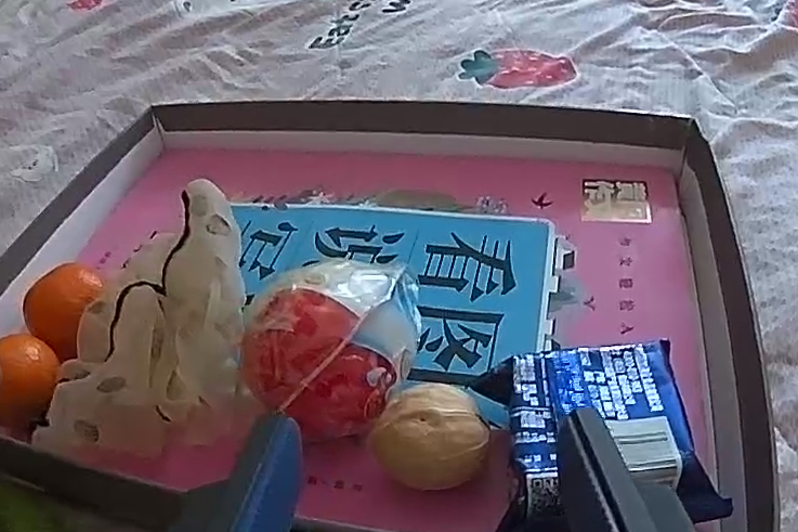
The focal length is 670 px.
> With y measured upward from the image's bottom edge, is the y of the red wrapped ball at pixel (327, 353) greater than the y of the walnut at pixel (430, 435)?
yes
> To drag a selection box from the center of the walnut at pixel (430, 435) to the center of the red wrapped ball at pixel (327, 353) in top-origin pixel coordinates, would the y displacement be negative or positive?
negative
